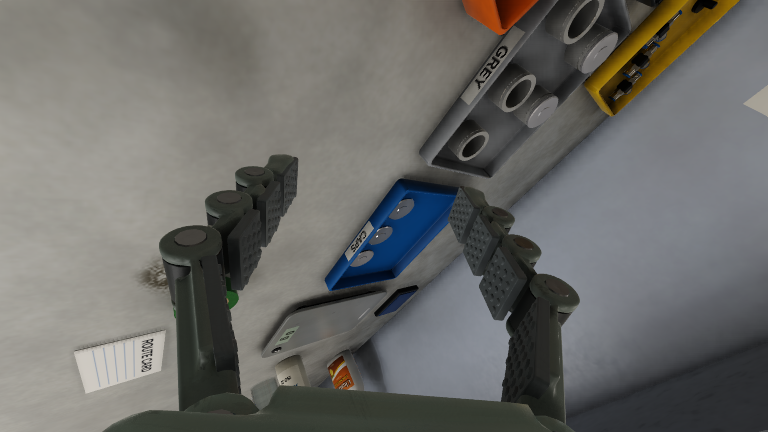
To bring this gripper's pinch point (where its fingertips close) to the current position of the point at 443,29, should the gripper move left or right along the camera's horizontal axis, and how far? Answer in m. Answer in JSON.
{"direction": "right", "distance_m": 0.049}

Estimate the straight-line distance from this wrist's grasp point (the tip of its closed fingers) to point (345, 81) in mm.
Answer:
121

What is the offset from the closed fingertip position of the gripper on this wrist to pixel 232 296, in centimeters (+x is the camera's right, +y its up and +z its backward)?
(-16.9, -9.9, -18.5)

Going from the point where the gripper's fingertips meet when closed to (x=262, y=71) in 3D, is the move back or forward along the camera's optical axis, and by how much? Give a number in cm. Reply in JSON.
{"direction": "forward", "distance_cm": 3.9}

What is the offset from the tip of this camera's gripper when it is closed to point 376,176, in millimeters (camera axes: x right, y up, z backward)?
(-5, 36, -178)

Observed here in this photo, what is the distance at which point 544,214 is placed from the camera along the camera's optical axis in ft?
1.914

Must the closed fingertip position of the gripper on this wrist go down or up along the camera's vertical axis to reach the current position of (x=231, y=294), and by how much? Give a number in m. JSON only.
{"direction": "down", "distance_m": 0.095}

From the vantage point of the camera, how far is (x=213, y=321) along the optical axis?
0.063 metres

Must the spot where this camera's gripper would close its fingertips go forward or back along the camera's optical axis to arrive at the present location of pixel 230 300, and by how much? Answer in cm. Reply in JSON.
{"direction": "forward", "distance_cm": 19.0}

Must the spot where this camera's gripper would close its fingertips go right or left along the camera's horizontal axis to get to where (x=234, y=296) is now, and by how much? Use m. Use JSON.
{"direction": "left", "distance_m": 0.168}

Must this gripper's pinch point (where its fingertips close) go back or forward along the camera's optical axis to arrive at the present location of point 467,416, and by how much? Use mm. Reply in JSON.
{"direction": "back", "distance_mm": 102}

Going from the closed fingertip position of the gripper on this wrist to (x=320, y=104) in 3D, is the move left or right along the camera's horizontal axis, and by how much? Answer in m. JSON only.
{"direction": "left", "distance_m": 0.046}

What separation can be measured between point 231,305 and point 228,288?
0.036 metres

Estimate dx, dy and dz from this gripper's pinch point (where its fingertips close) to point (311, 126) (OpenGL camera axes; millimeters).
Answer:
(-55, 64, -88)

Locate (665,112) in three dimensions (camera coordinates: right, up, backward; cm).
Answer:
(44.0, 16.2, -46.2)

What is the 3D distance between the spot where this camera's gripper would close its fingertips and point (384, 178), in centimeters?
19.1

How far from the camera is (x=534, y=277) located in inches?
3.93

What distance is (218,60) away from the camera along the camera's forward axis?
0.172m

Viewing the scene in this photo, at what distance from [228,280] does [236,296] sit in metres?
0.021
